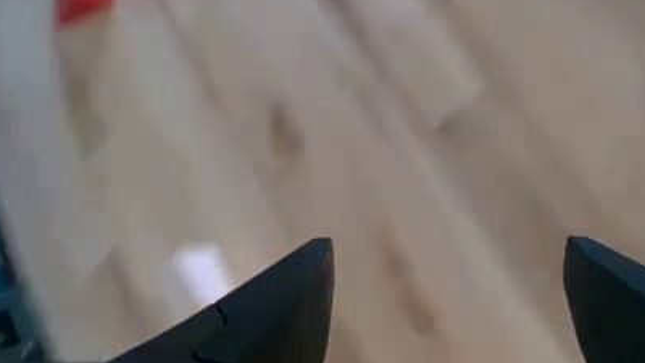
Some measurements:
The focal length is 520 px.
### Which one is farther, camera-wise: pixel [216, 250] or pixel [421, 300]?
pixel [216, 250]

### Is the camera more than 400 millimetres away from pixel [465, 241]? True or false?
false

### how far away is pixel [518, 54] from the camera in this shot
246 millimetres

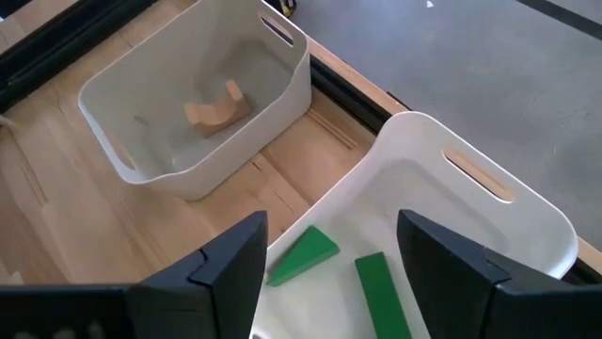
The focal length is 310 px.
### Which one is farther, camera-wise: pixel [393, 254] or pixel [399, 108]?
pixel [399, 108]

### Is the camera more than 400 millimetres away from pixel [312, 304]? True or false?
false

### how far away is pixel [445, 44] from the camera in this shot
1365 millimetres

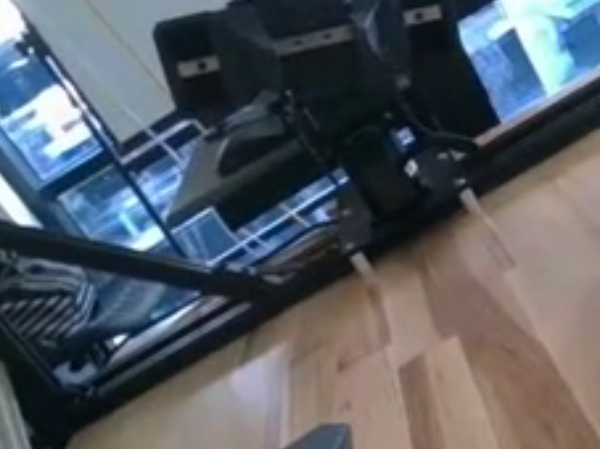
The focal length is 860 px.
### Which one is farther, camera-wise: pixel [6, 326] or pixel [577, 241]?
pixel [6, 326]

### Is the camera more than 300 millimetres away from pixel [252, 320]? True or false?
true

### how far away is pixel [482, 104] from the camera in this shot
1039 millimetres

